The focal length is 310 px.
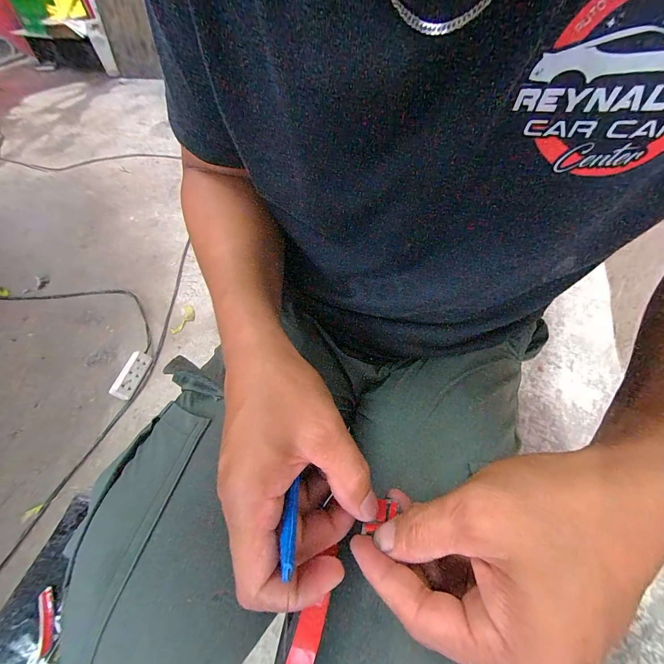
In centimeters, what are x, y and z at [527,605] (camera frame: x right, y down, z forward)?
(7.0, 9.8, 11.2)

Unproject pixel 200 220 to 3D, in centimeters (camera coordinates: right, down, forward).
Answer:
(-11.7, -9.9, 27.7)

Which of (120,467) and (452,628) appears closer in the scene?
(452,628)

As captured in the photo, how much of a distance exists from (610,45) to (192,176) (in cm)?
28.4

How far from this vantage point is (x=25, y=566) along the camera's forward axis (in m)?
0.53

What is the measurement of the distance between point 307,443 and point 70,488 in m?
0.71

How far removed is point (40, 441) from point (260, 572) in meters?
0.79

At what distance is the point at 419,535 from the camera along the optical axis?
144mm

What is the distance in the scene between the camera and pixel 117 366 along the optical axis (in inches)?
30.09

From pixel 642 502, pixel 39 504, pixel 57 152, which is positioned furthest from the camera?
pixel 57 152

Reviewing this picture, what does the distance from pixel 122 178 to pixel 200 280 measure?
0.79 meters

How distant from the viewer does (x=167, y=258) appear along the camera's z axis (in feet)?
3.35

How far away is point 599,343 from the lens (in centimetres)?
76.0

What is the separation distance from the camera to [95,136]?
1.64 meters

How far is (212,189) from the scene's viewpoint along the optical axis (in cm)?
27.1

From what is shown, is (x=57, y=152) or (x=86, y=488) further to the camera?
(x=57, y=152)

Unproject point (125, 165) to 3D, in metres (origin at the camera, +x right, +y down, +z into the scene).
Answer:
(-0.925, -0.745, 1.387)

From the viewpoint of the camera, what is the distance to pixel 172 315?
2.833 feet

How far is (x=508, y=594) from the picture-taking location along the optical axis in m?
0.12

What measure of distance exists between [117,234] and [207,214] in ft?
3.53

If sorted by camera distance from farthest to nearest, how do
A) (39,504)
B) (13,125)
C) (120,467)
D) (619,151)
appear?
(13,125) → (39,504) → (120,467) → (619,151)

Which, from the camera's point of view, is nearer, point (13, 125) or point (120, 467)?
point (120, 467)

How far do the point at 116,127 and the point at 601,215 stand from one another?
7.336ft
